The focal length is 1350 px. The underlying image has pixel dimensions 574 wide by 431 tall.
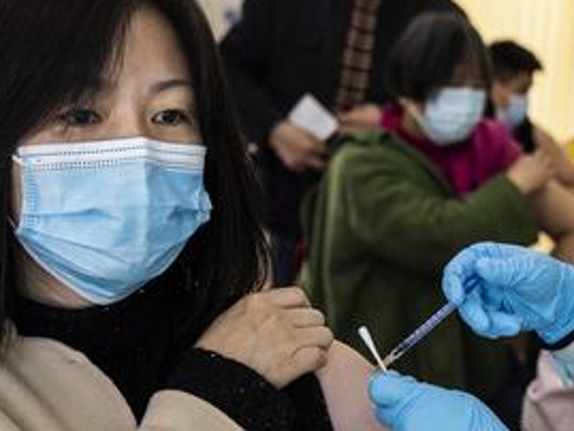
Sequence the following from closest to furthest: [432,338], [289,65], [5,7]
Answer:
[5,7] < [432,338] < [289,65]

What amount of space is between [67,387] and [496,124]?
7.17 feet

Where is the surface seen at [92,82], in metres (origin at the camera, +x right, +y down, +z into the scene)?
(-0.18, -0.12, 1.23)

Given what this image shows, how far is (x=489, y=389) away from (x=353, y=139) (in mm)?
631

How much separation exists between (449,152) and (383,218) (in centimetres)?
34

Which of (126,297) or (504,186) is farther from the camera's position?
(504,186)

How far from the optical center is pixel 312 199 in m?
3.32

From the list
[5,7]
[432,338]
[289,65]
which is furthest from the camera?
[289,65]

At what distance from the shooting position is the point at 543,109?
9.05 metres

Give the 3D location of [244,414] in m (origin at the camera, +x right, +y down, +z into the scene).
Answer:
(-0.04, 0.17, 1.15)

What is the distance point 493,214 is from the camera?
2855 millimetres

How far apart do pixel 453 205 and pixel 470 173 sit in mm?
273

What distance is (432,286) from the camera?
2.93 m

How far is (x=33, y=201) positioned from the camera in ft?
4.08

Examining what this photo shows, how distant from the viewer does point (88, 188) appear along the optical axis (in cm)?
124

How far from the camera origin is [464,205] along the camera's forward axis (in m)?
2.85

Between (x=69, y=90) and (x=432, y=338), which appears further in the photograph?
(x=432, y=338)

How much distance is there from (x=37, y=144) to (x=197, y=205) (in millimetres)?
171

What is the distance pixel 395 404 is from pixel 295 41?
2.42m

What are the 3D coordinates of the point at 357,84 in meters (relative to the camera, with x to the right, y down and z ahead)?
(0.18, -0.33, 3.49)

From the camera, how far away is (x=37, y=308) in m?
1.30

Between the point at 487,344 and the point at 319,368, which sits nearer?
the point at 319,368

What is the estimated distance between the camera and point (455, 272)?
4.71 feet
